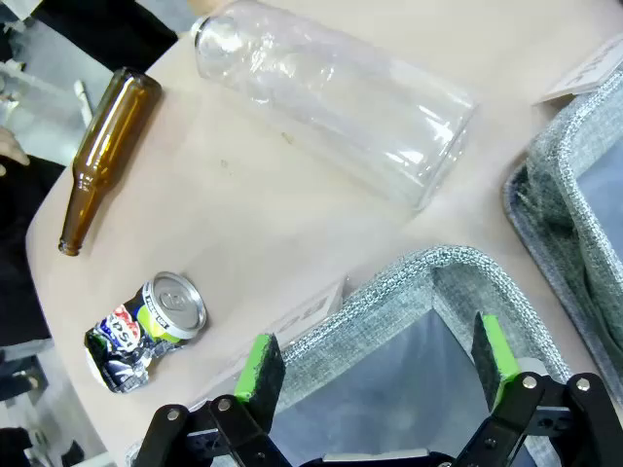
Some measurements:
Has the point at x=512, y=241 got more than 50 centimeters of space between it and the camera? nope
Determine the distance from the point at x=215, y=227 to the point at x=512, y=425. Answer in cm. 25.8
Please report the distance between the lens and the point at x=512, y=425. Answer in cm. 7.1
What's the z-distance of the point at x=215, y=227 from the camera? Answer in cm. 28.6
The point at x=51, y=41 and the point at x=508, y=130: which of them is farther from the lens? point at x=51, y=41
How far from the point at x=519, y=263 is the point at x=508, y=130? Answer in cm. 9.7
